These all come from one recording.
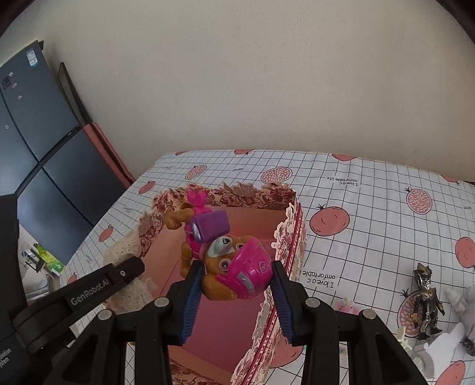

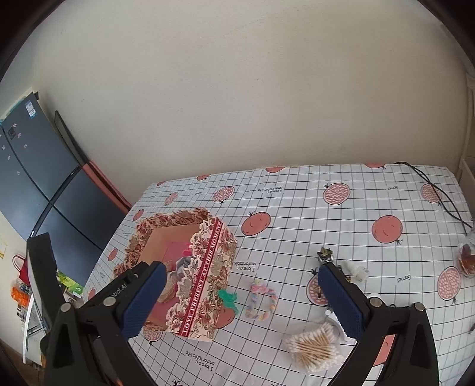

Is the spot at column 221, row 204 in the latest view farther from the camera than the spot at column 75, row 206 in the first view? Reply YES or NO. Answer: NO
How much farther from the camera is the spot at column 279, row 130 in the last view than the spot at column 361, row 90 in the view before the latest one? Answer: 161 mm
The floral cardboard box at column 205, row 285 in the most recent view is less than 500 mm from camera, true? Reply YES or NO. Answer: YES
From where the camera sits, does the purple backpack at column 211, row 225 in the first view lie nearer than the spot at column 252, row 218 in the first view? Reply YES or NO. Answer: YES
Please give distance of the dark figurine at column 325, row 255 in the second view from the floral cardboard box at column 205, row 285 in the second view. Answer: 203 mm
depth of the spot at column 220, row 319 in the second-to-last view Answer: 236 mm
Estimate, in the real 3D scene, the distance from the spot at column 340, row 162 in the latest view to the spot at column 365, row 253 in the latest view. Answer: 326 mm
